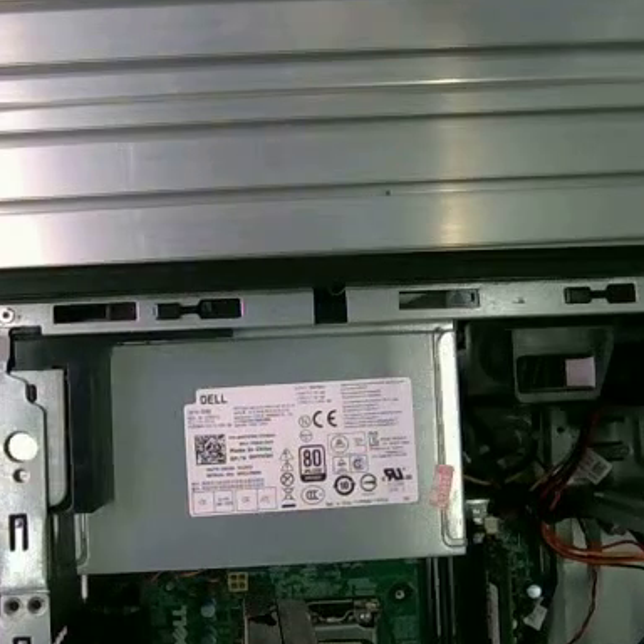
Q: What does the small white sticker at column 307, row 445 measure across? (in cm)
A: approx. 4.2 centimeters
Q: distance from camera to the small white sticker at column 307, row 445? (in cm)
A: approx. 22.3 centimeters
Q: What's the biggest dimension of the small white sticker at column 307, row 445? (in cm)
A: approx. 7.7 centimeters
